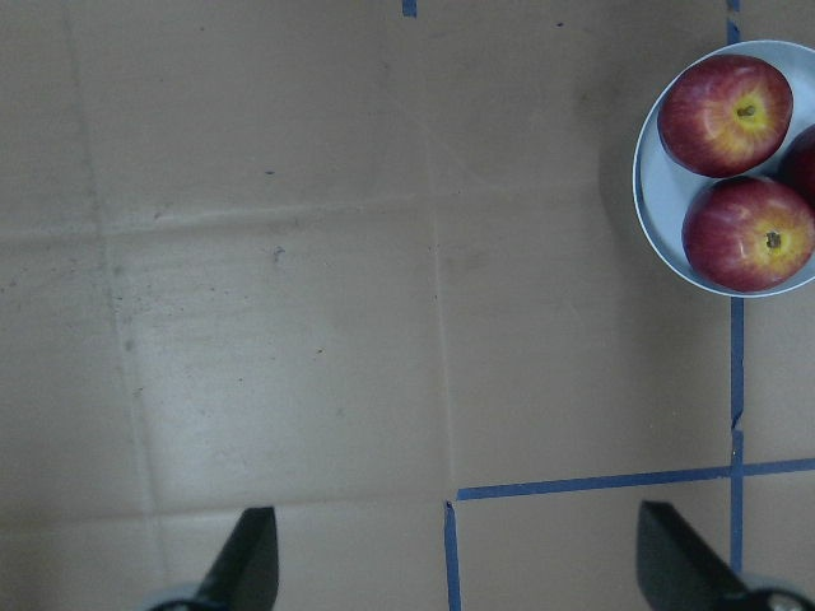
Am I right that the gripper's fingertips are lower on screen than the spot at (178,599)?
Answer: No.
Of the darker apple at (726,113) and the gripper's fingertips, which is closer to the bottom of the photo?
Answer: The gripper's fingertips are closer to the bottom edge than the darker apple at (726,113).
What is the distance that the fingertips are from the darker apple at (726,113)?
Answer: It's 332 mm.
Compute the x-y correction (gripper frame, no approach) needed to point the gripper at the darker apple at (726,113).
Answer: The gripper should go 184 mm right and 156 mm up.
